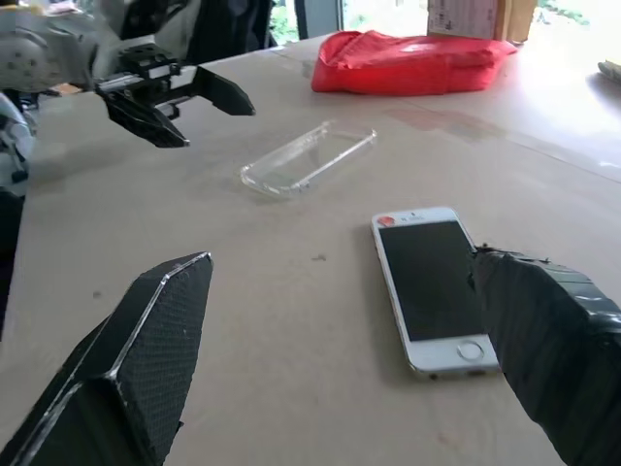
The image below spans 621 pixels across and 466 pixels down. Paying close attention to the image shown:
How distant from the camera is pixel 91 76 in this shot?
34.5 cm

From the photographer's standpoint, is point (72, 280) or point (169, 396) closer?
point (169, 396)

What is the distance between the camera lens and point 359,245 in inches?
9.77

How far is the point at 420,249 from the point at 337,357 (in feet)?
0.282

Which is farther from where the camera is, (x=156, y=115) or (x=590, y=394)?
(x=156, y=115)

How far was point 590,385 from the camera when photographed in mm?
60

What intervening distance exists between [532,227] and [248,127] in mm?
292

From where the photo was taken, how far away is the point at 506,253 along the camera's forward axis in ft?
0.283

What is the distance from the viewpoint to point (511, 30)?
50.1 cm

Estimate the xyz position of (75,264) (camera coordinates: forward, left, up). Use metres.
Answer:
(0.266, 0.161, -0.023)

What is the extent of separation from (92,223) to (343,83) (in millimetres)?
303

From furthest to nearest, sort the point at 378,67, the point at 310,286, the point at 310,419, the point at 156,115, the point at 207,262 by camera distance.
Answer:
the point at 378,67
the point at 156,115
the point at 310,286
the point at 310,419
the point at 207,262

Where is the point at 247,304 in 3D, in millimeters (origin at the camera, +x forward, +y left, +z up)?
(218, 33, -41)

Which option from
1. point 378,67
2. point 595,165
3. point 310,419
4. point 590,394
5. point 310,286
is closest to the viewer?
point 590,394

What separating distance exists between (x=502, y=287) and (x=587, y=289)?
19mm

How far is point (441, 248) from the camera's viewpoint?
0.227 m

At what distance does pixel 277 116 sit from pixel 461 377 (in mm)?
341

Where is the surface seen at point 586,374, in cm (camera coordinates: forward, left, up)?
(6.1, -4.5, -2.3)

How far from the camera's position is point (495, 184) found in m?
0.273

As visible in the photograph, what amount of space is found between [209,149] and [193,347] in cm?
32.1

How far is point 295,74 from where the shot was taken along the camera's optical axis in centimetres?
55.7

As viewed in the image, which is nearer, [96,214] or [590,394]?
[590,394]

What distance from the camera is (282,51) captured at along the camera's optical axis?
67.6cm
